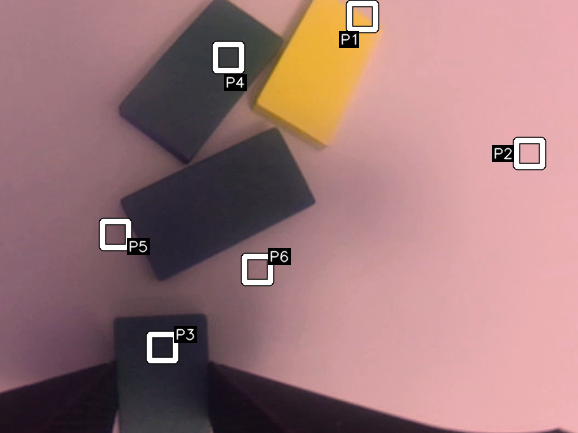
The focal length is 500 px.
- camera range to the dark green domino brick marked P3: 12.3 cm
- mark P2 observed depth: 15.3 cm
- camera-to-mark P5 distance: 11.2 cm
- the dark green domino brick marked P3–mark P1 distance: 10.5 cm
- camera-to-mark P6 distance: 12.1 cm
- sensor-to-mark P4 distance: 12.0 cm
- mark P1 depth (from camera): 13.3 cm
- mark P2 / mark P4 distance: 10.3 cm
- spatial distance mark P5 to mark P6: 3.5 cm
